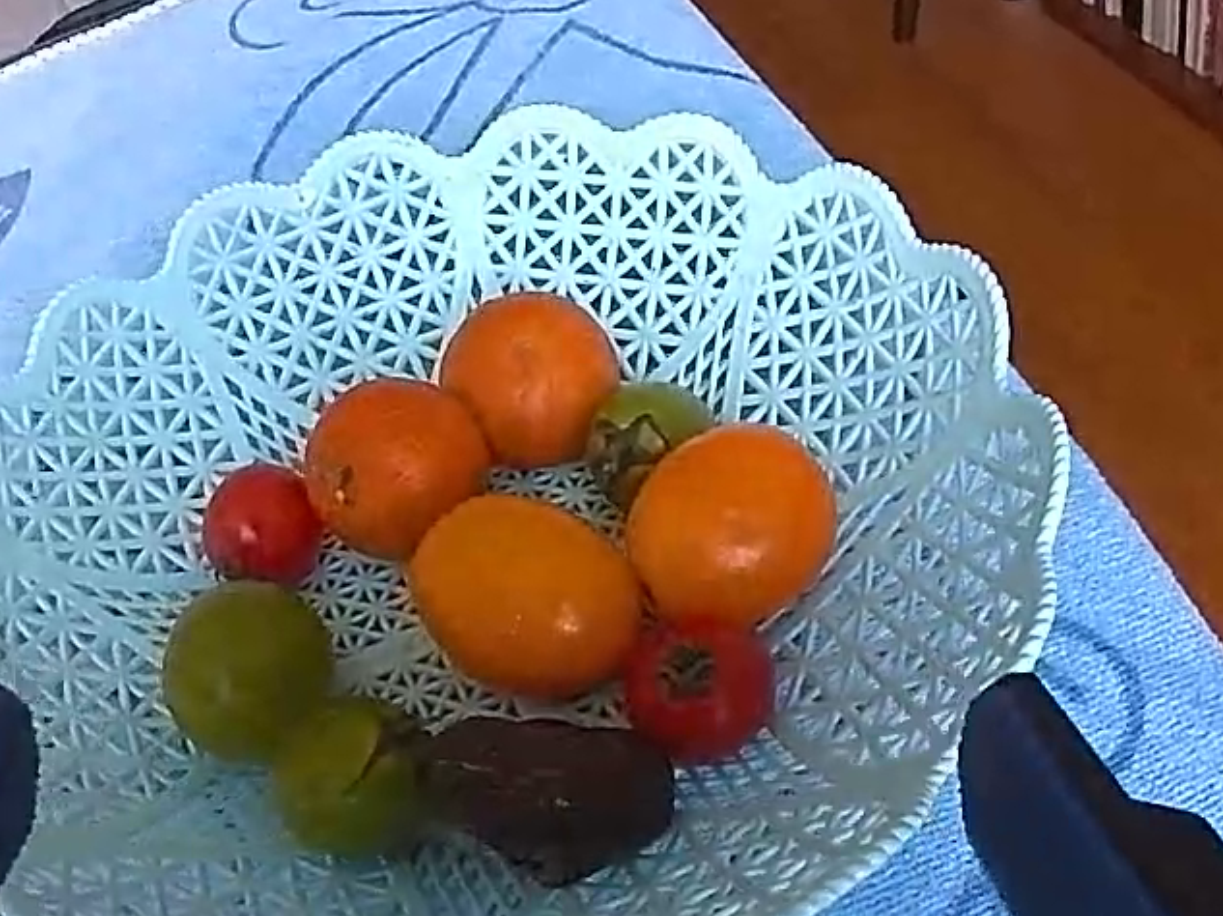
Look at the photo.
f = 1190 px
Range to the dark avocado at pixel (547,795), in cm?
about 17.6 cm

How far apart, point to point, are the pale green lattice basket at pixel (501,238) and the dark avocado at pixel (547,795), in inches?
about 6.1 in

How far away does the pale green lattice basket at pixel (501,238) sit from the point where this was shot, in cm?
about 29.5 cm

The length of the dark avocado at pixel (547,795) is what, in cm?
about 4.1 cm

